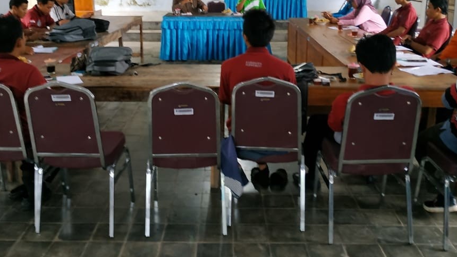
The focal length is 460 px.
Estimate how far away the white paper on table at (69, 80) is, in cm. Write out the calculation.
Edge pixels: (55, 79), (81, 79)
Physical span ~ 16.2 cm
Span in the image = 81 - 55 = 26 px
Depth = focal length * physical span / span in the image = 460 * 16.2 / 26 = 286.6 cm
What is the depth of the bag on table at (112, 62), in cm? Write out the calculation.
Edge pixels: (87, 60), (131, 61)
Physical span ~ 28.8 cm
Span in the image = sqrt((131 - 87)**2 + (61 - 60)**2) = 44 px
Depth = focal length * physical span / span in the image = 460 * 28.8 / 44 = 301.1 cm
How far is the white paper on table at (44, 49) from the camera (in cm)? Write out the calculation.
Edge pixels: (31, 47), (57, 48)
Physical span ~ 22.8 cm
Span in the image = sqrt((57 - 31)**2 + (48 - 47)**2) = 26 px
Depth = focal length * physical span / span in the image = 460 * 22.8 / 26 = 403.4 cm
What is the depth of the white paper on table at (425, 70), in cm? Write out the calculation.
Edge pixels: (399, 68), (452, 72)
Physical span ~ 35.9 cm
Span in the image = sqrt((452 - 399)**2 + (72 - 68)**2) = 53 px
Depth = focal length * physical span / span in the image = 460 * 35.9 / 53 = 311.6 cm
